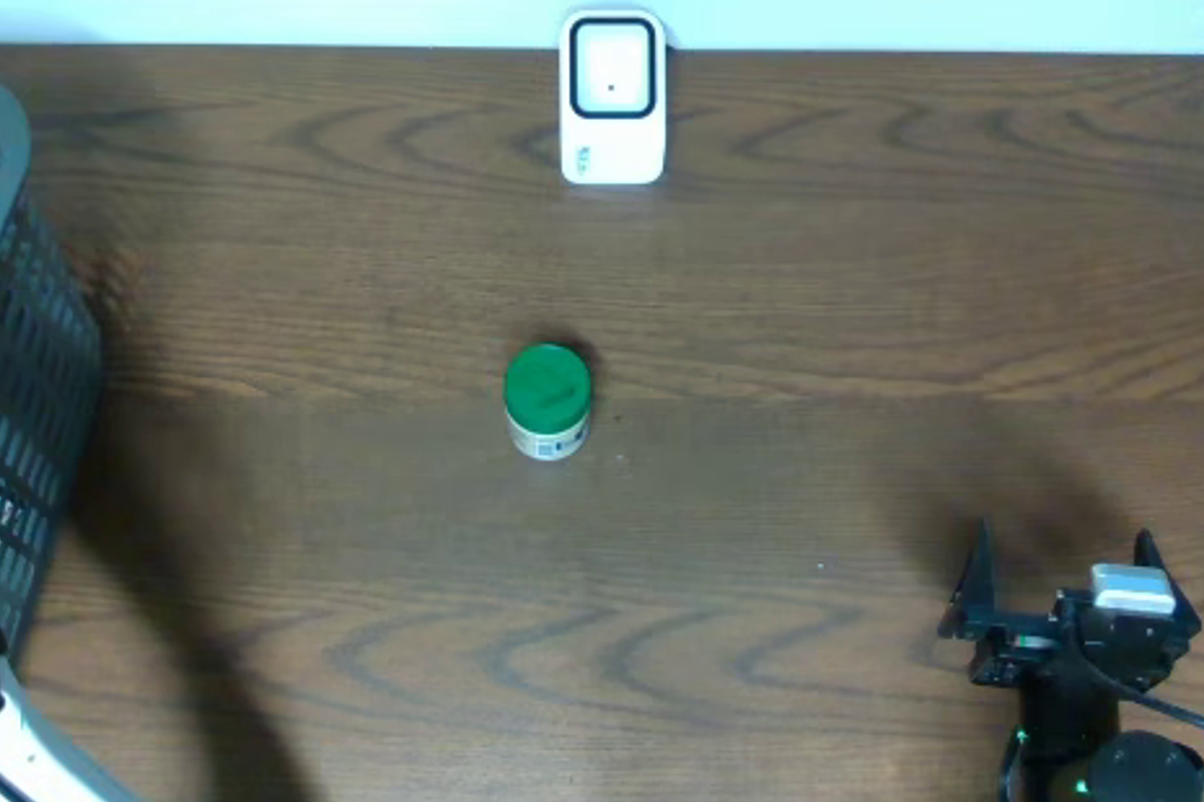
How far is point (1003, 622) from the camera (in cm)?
70.0
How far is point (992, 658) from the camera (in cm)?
70.4
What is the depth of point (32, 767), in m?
0.581
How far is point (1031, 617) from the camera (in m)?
0.700
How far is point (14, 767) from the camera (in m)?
0.575
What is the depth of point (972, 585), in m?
0.715
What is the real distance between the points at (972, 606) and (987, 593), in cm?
1.4
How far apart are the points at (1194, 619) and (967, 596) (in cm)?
13.1
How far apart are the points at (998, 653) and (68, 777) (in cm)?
51.8
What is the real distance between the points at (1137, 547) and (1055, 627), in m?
0.102
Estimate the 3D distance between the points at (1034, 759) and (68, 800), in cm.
53.6
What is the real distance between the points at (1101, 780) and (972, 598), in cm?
14.0
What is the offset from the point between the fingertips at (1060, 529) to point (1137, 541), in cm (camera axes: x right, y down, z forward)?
4.6, 0.8, -0.9
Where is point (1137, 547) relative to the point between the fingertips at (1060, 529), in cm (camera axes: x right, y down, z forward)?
4.5, 1.1, -0.9
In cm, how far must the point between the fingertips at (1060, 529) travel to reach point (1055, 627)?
8.8
